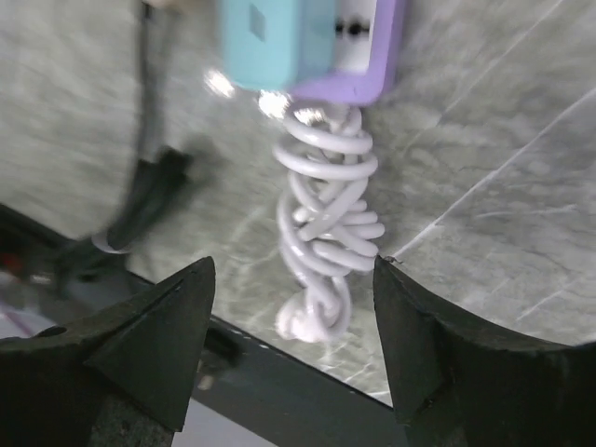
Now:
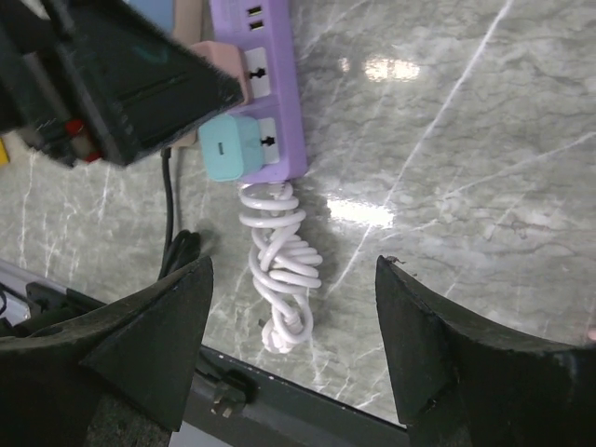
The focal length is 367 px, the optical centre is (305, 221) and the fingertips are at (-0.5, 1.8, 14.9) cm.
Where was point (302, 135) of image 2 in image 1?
[400, 31]
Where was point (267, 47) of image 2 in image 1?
out of view
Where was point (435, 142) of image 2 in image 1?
out of view
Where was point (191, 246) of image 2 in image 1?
[175, 178]
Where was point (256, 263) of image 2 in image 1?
[290, 224]
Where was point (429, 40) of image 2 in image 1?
out of view
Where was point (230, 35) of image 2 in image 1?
out of view
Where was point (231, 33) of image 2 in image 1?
out of view
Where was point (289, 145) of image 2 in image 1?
[389, 44]
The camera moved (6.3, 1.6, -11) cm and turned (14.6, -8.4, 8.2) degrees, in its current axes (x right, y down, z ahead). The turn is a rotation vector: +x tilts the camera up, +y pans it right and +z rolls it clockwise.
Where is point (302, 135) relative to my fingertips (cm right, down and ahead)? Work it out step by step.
In image 1: (400, 31)
Lens distortion: small
Without the rotation = (400, 31) rotated by (-14.6, 8.4, -8.2) degrees = (427, 118)
Parallax in x = 427 − 302 = 125 px
Pixels from centre = 427 − 305 = 122 px
Depth = (focal length × move right − pixels from centre × move ahead) ÷ parallax = (367 × 6.3 − 122 × (-11)) ÷ 125 = (2312.1 − (-1342)) ÷ 125 = 3654.1 ÷ 125 = 29.2 cm
Right of the camera = (x − centre x) × depth ÷ focal length = (302 − 305) × 29.2 ÷ 367 = -0.2 cm
Down from the camera = (y − centre y) × depth ÷ focal length = (135 − 221) × 29.2 ÷ 367 = -6.8 cm
Offset = (right, down, depth) − fingertips = (-0.2, -6.8, 29.2) − (-0.5, 1.8, 14.9) = (0.3, -8.6, 14.3) cm
Would the fingertips close on that exact spot? no
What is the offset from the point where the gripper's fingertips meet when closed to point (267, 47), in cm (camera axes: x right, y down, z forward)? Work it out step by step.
In image 1: out of view, so can't triangulate
Estimated depth ≈ 25.8 cm
Right of the camera = (x − centre x) × depth ÷ focal length = (267 − 305) × 25.8 ÷ 367 = -2.7 cm
Down from the camera = (y − centre y) × depth ÷ focal length = (47 − 221) × 25.8 ÷ 367 = -12.2 cm
Offset = (right, down, depth) − fingertips = (-2.7, -12.2, 25.8) − (-0.5, 1.8, 14.9) = (-2.2, -14.0, 10.9) cm
Would the fingertips close on that exact spot? no
